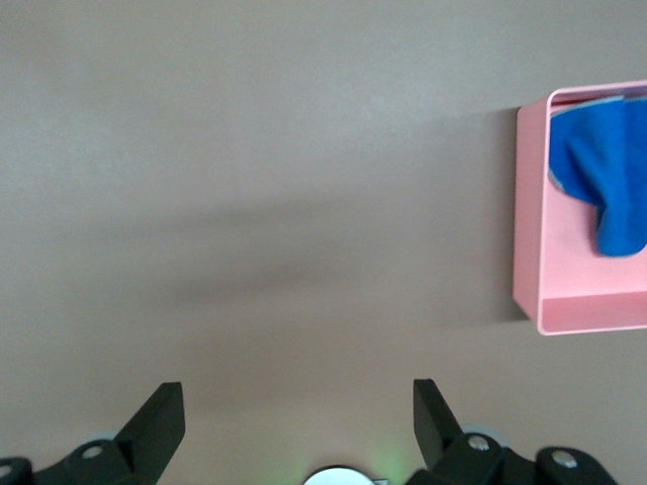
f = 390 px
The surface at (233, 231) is 0 mm above the work surface.
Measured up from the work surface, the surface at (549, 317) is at 58 mm.
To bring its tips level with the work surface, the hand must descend 455 mm.
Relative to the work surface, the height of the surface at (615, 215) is 39 mm.
